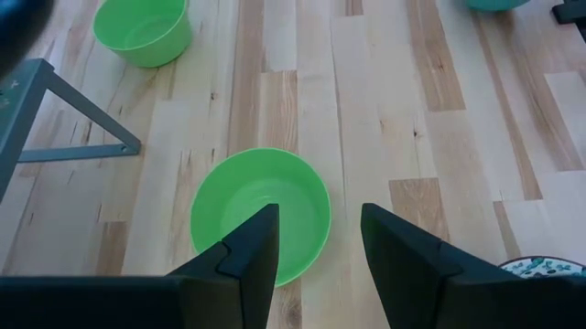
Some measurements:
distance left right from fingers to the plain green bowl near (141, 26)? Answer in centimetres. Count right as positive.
-22.7
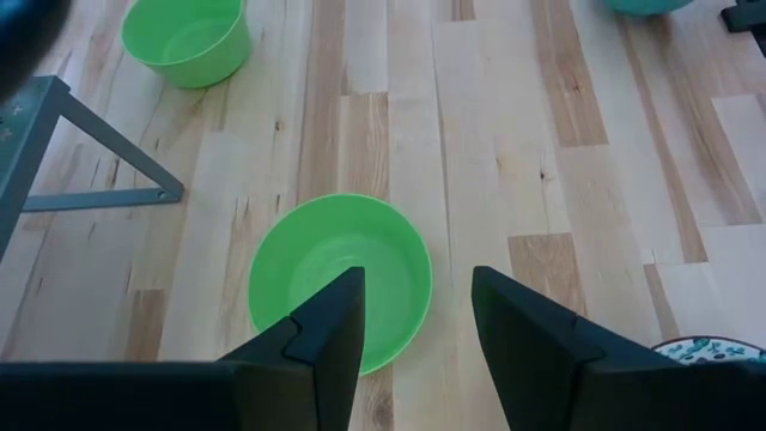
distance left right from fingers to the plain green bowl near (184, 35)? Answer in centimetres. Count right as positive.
-22.6
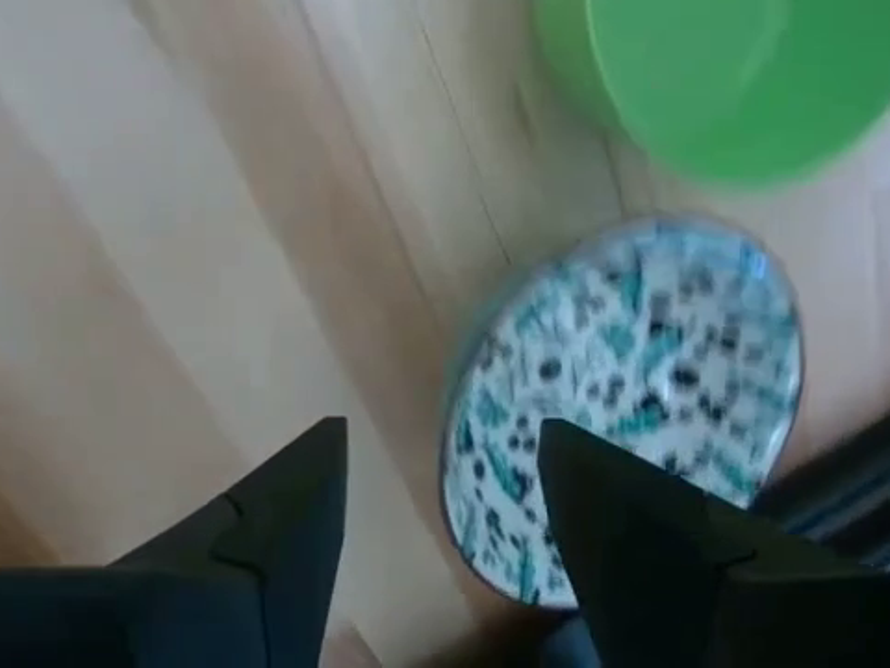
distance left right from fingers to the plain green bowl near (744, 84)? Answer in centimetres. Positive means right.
10.6
